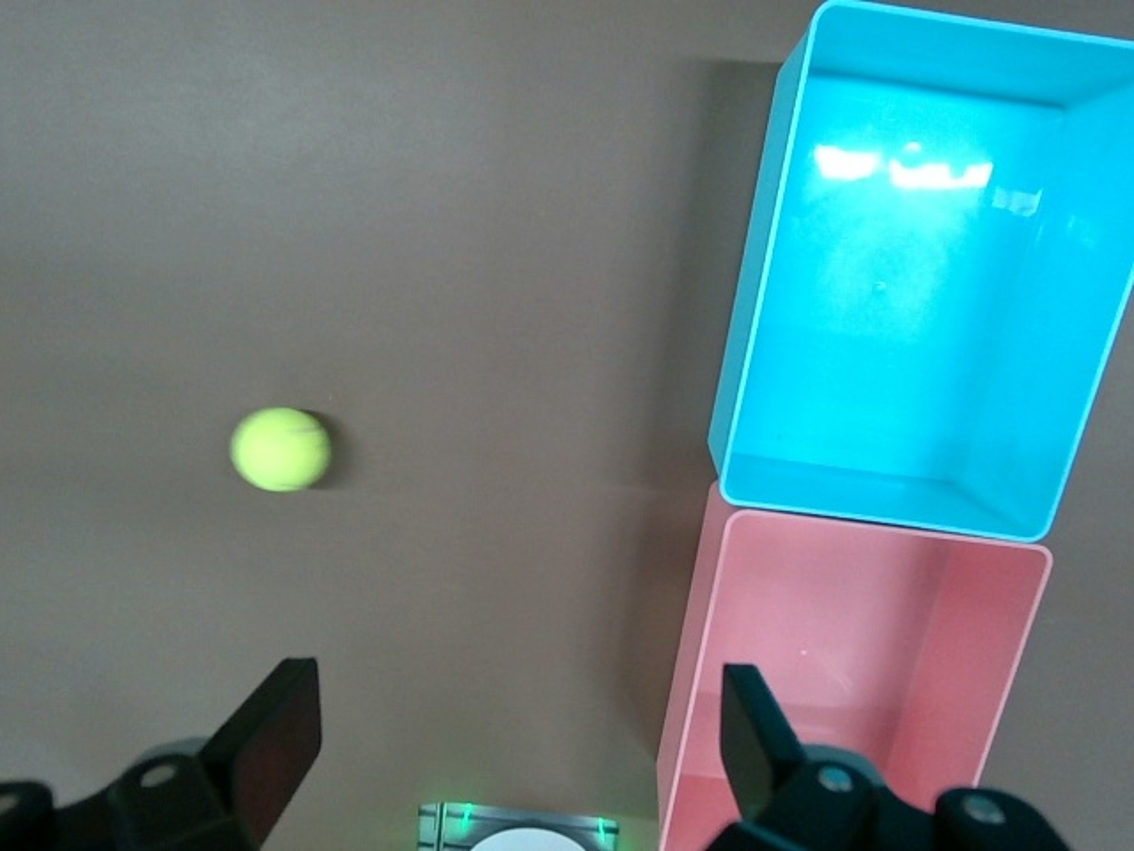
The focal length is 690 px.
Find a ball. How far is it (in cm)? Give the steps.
Position in the image: (280, 447)
Edge pixels: (231, 449), (330, 449)
Span in pixels = 330 - 231 = 99 px
True span: about 7.5 cm
Distance = focal length * true span / span in pixels = 690 * 7.5 / 99 = 52.3 cm
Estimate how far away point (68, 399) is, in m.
0.568
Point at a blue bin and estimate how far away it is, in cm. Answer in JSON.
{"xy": [934, 288], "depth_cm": 54.2}
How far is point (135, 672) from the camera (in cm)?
63.4
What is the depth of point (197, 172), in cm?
52.2
